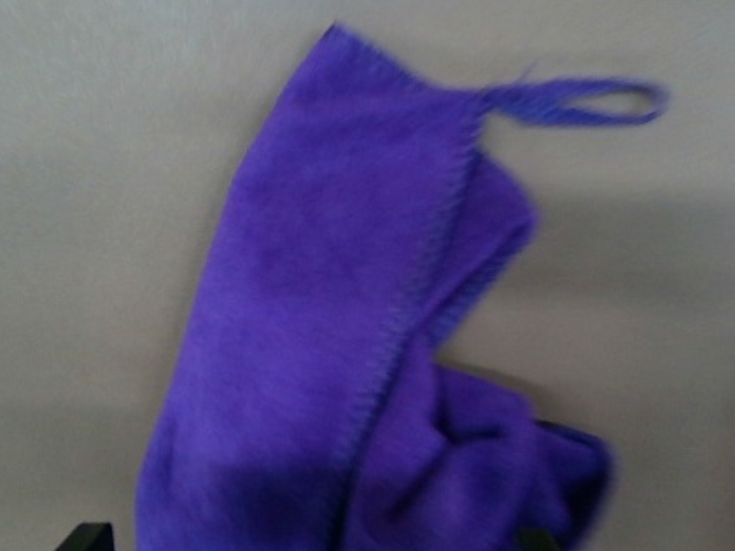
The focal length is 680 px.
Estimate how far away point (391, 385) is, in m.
0.181
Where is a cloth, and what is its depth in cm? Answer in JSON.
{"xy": [338, 485], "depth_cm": 18.4}
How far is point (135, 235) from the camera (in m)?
0.203
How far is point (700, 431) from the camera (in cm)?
21.4
